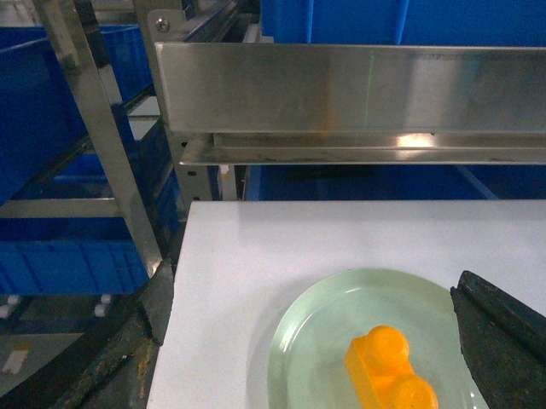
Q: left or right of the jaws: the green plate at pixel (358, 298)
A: Right, no doubt.
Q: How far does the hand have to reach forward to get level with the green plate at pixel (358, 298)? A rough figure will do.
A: Roughly 14 cm.
